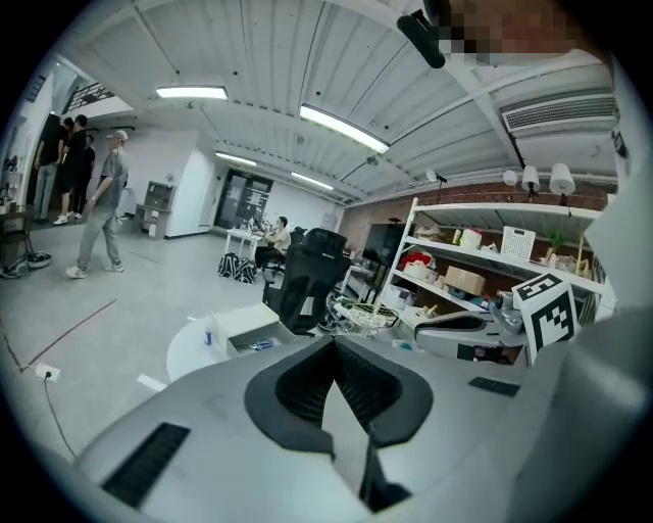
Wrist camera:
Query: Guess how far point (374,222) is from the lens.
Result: 12 feet, roughly.
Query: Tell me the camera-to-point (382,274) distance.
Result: Roughly 9 feet.
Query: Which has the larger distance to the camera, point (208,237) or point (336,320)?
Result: Probably point (208,237).
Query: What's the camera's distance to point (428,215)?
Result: Close to 6 feet.
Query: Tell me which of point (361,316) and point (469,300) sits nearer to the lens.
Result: That would be point (469,300).
